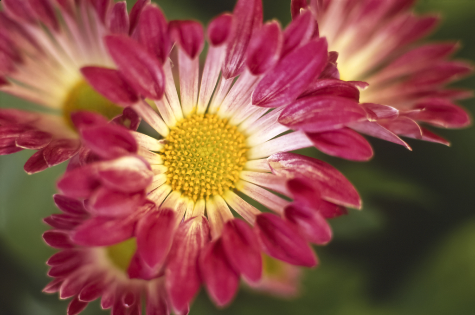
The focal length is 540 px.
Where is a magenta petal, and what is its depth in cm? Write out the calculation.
Position in the image: (185, 261)
Edges: (176, 308), (195, 217)
Apparent size = √((195 - 176)² + (308 - 217)²) = 93 px
Physical size ≈ 1.4 cm
Distance from the camera = focal length × physical size / apparent size = 540 × 1.4 / 93 = 8.1 cm
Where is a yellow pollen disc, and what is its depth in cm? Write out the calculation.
Position in the image: (203, 156)
Edges: (180, 191), (226, 119)
Apparent size = √((226 - 180)² + (191 - 119)²) = 85 px
Physical size ≈ 1.5 cm
Distance from the camera = focal length × physical size / apparent size = 540 × 1.5 / 85 = 9.5 cm
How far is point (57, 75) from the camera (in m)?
0.110
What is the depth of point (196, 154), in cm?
9.6
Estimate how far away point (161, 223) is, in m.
0.080
